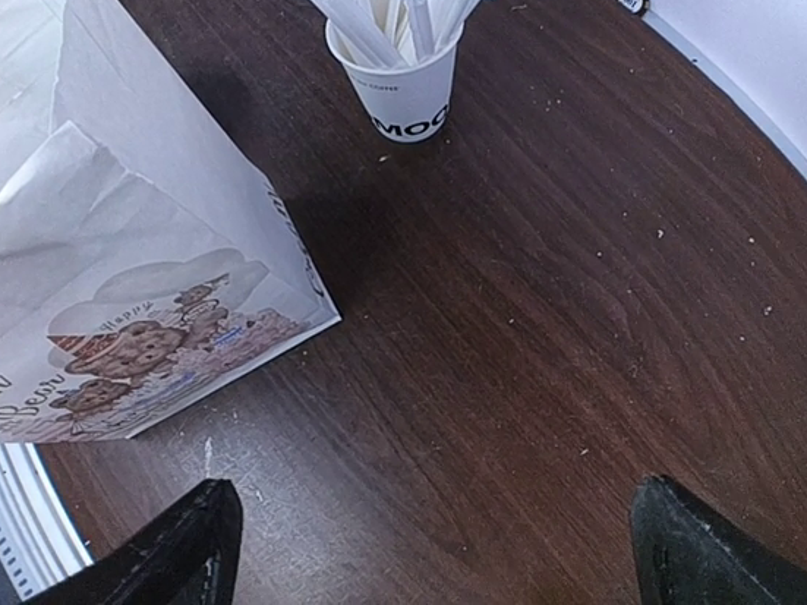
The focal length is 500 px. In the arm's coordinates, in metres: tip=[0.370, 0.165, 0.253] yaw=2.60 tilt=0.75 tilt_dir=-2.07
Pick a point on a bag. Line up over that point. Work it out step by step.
Bag: at (98, 226)
Going straight down, the gripper lands at: (449, 446)
Gap right in the picture ≈ -0.098 m
Gap up in the picture ≈ 0.070 m
Picture right, in the arm's axes = (cos(yaw), sin(yaw)) = (cos(2.60), sin(2.60)) = (-0.857, 0.516)
Picture up, in the arm's axes = (-sin(yaw), cos(yaw)) = (-0.516, -0.857)
Move = gap right × picture right + gap up × picture up = -0.098 × (-0.857, 0.516) + 0.070 × (-0.516, -0.857) = (0.048, -0.111) m
Target = tip + move = (0.370, 0.165) + (0.048, -0.111) = (0.418, 0.054) m
Length of the move = √(0.048² + (-0.111)²) = 0.121 m
Already lined up (within 0.02 m)? 0.121 ≥ 0.02, so no
